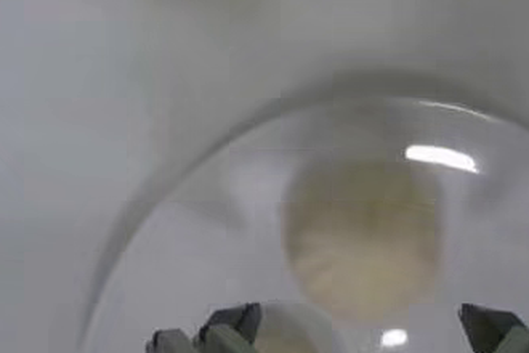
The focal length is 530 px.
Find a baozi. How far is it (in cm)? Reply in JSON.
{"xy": [361, 233], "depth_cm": 26.9}
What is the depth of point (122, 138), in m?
0.267
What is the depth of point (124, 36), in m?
0.271
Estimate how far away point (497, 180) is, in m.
0.275
